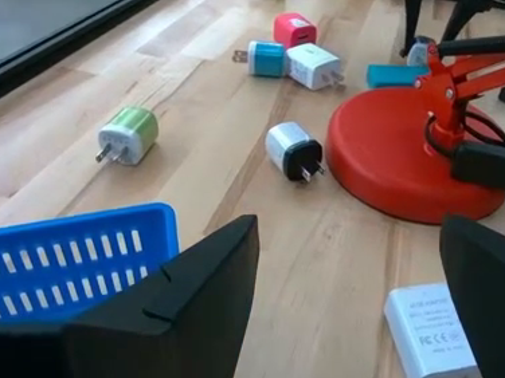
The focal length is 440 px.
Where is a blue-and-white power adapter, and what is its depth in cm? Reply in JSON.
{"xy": [263, 56], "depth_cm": 42.4}
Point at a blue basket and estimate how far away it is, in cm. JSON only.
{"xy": [34, 271], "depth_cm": 20.7}
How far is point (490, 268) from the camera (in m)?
0.082
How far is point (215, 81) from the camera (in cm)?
42.7
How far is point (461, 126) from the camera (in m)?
0.301
